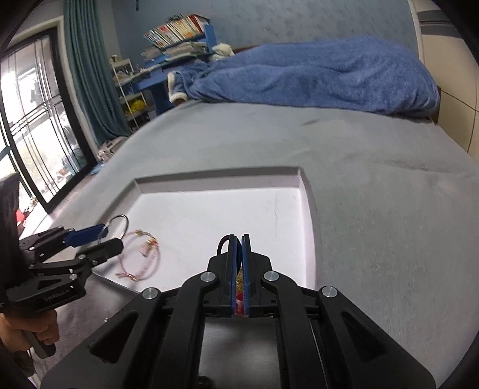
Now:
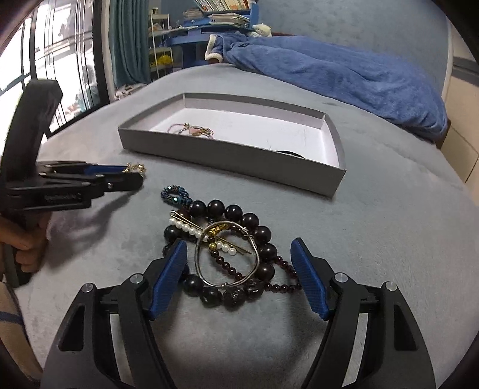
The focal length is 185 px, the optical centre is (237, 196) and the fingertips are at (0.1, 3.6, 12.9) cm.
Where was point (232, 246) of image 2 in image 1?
out of view
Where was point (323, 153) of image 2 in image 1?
[302, 240]
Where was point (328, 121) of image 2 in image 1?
[304, 180]
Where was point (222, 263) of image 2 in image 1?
out of view
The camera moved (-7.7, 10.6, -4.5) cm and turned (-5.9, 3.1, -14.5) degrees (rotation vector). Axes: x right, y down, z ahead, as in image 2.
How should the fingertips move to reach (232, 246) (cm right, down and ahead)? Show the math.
Match in image 1: out of view, so can't triangulate
Estimated depth ≈ 13.5 cm
Right of the camera ≈ -0.4 cm
Down from the camera ≈ 3.8 cm
From the fingertips = (right, down, depth) − fingertips = (-0.4, 3.8, 13.5) − (0.1, 3.6, 12.9) = (-0.5, 0.2, 0.6) cm
Would closing now pinch that exact spot? maybe
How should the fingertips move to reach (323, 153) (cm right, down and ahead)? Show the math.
Match in image 1: (302, 240)
Lens distortion: too large to triangulate
Estimated depth ≈ 24.2 cm
Right of the camera ≈ 12.6 cm
Down from the camera ≈ -6.2 cm
From the fingertips = (right, down, depth) − fingertips = (12.6, -6.2, 24.2) − (0.1, 3.6, 12.9) = (12.5, -9.8, 11.3) cm
Would closing now pinch that exact spot? no
